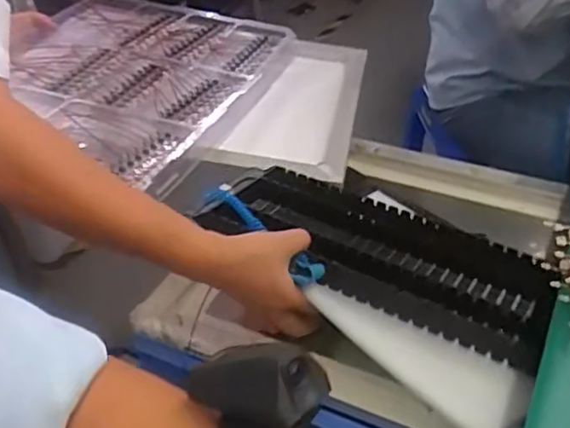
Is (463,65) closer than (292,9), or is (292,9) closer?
(463,65)

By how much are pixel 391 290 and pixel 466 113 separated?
55.6cm

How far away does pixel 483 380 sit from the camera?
0.55 meters

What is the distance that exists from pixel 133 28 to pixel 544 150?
0.71 meters

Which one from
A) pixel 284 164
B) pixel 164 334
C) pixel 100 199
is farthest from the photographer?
pixel 284 164

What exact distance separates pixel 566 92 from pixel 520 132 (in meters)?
0.09

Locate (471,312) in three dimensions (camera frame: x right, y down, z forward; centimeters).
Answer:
(17.1, 9.0, 57.0)

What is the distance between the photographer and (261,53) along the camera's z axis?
104.2 cm

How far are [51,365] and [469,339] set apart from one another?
0.39m

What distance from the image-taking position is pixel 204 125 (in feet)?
2.80

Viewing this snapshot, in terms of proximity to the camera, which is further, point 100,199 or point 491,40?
point 491,40

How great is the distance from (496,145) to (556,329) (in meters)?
0.69

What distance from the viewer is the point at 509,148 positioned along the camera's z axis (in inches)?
39.94

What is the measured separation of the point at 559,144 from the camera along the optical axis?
0.97 meters

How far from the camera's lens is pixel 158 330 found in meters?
0.65

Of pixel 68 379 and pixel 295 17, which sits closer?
pixel 68 379

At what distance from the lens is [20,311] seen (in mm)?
300

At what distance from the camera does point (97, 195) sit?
0.53 meters

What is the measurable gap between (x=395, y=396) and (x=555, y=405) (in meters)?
0.25

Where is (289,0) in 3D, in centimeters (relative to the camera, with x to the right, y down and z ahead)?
(1.7, -83.5, 245.8)

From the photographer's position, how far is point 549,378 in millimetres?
374

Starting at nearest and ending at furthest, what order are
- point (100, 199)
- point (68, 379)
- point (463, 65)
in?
point (68, 379)
point (100, 199)
point (463, 65)

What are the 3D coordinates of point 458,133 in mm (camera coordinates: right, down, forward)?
(298, -138, 1065)
